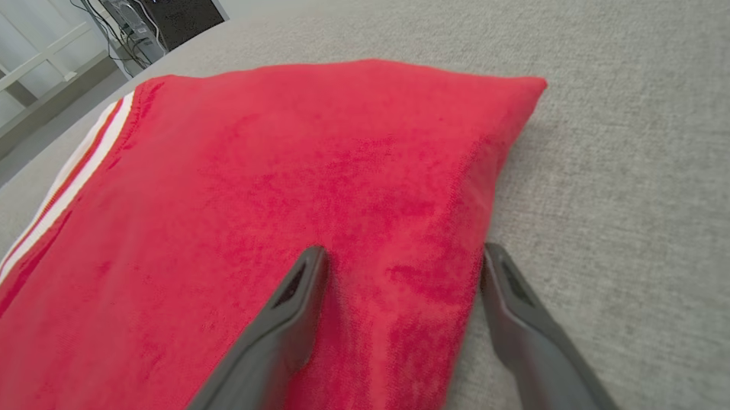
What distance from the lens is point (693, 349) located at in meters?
0.07

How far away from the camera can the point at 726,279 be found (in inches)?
3.18

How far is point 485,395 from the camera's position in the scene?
8.2 centimetres

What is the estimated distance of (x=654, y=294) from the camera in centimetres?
8.7

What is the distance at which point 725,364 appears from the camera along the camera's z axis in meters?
0.07

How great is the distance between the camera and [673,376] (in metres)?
0.07

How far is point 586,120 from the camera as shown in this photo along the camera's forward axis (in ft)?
0.45

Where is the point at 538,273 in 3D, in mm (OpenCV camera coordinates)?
(51, 20, 106)

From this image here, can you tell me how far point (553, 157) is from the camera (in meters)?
0.13

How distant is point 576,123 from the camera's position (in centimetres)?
13.7

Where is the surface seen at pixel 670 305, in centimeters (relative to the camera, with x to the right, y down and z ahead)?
(7.4, 2.4, 8.3)
